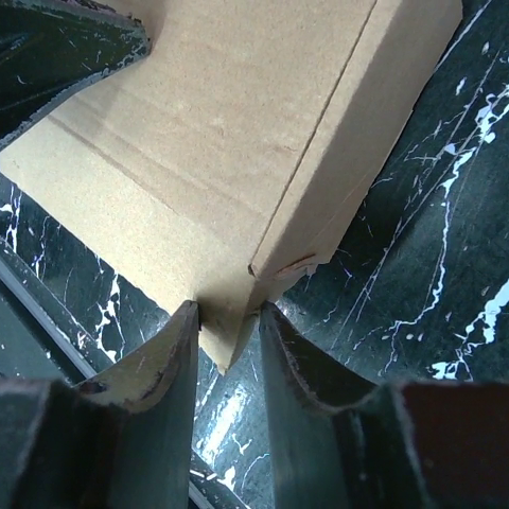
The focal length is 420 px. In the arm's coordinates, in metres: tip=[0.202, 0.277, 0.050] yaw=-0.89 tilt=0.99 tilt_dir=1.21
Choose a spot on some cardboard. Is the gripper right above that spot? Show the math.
Cardboard: at (214, 169)
Where the gripper would land: (231, 313)
Error right in the picture ≈ 0.008 m (as if seen from straight overhead; perspective puts the point's pixel left of the landing spot)
Error up in the picture ≈ 0.049 m
Picture right, in the arm's axes = (cos(yaw), sin(yaw)) = (cos(-0.89), sin(-0.89)) = (0.629, -0.777)
Picture up, in the arm's axes = (-sin(yaw), cos(yaw)) = (0.777, 0.629)
Move = error right · picture right + error up · picture up = 0.008 · (0.629, -0.777) + 0.049 · (0.777, 0.629) = (0.043, 0.025) m
Target = tip + move = (0.202, 0.277) + (0.043, 0.025) = (0.245, 0.302) m
Distance to move = √(0.043² + 0.025²) = 0.050 m
Lined up (within 0.02 m)? 0.050 ≥ 0.02, so no
